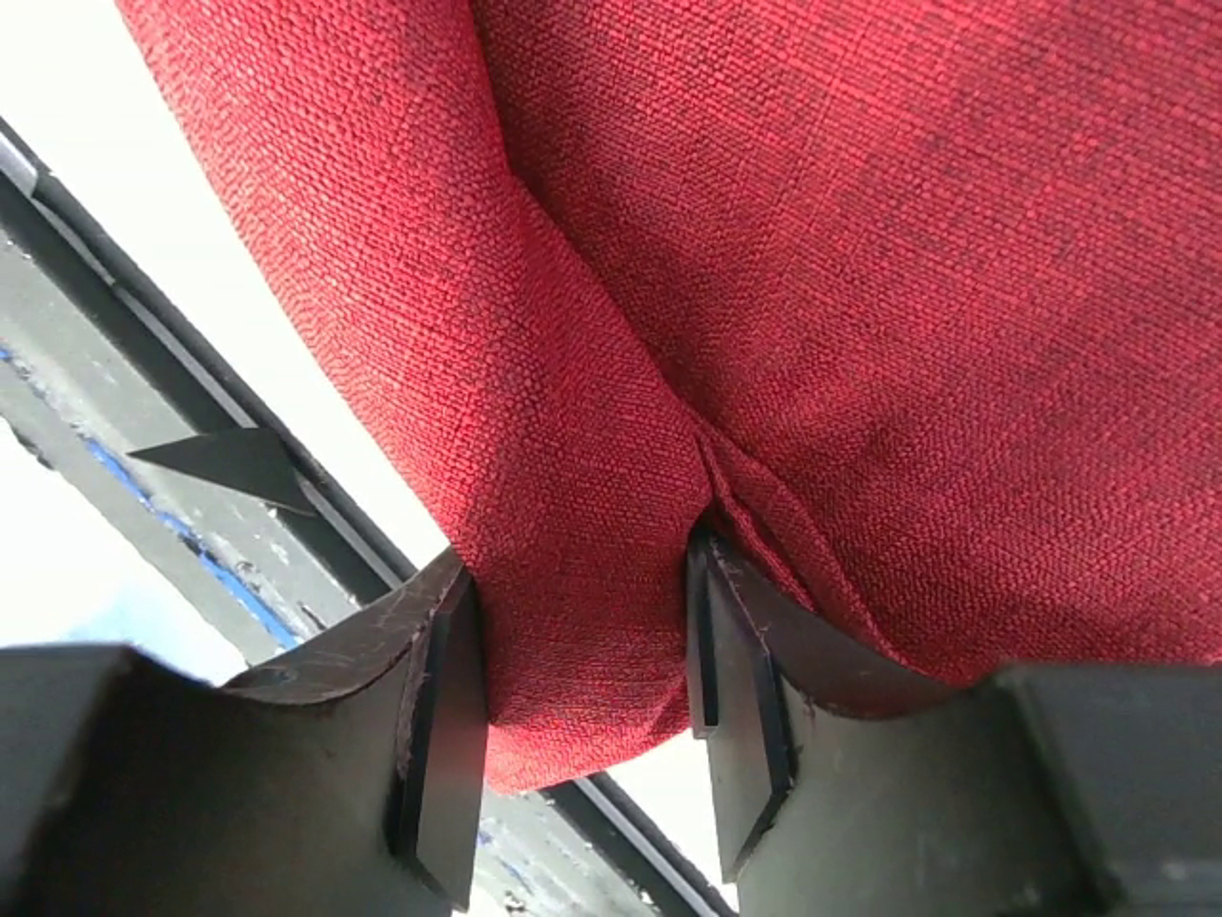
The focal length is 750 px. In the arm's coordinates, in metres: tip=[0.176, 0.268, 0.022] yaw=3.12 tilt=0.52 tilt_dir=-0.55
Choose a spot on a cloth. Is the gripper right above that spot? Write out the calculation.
Cloth: pixel (854, 276)
Going straight down, the gripper lands at: (599, 547)
Error right in the image ≈ 0.037 m
Error up in the image ≈ 0.062 m
Image right, in the arm's axes = (cos(yaw), sin(yaw)) = (cos(3.12), sin(3.12)) = (-1.000, 0.022)
Image up, in the arm's axes = (-sin(yaw), cos(yaw)) = (-0.022, -1.000)
Move = error right * image right + error up * image up = 0.037 * (-1.000, 0.022) + 0.062 * (-0.022, -1.000) = (-0.038, -0.061) m
Target = tip + move = (0.176, 0.268) + (-0.038, -0.061) = (0.138, 0.207) m
Distance to move = sqrt((-0.038)^2 + (-0.061)^2) = 0.072 m
Lined up (within 0.02 m)? 0.072 >= 0.02, so no
